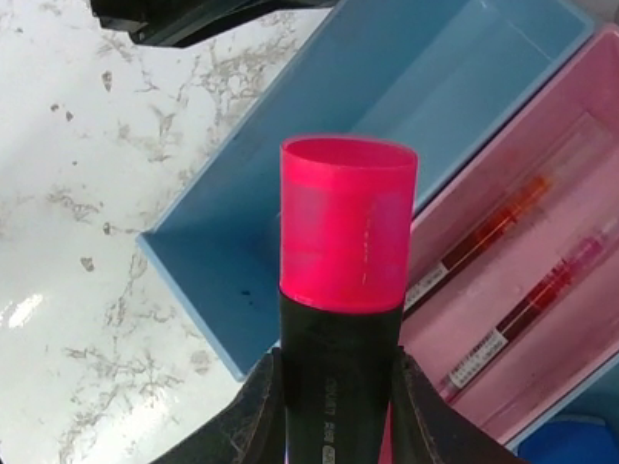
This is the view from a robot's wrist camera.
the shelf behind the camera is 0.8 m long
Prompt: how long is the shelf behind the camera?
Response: 0.8 m

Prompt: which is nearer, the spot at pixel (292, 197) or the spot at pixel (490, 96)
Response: The nearer one is the spot at pixel (292, 197).

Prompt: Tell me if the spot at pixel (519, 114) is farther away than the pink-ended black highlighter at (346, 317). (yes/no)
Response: yes

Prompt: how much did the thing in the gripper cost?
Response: can't tell from the photo

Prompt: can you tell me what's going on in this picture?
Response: a black gripper is holding a marker above some open bins on a table, with a couple of pens lying in one of them.

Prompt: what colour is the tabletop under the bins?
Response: white with grey marbling

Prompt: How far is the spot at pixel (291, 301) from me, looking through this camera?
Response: About 0.125 meters.

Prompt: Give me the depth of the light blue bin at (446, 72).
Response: Somewhere near 0.267 meters.

